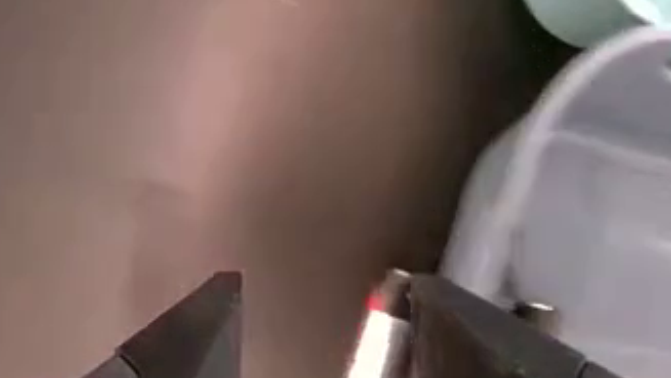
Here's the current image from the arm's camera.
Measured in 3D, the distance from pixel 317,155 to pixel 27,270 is 107 millimeters.
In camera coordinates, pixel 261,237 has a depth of 227 millimeters.
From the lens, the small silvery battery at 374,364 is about 227 millimeters away.
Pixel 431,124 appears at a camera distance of 231 millimeters.
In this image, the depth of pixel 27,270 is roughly 219 millimeters.
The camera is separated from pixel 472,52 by 231 millimeters.
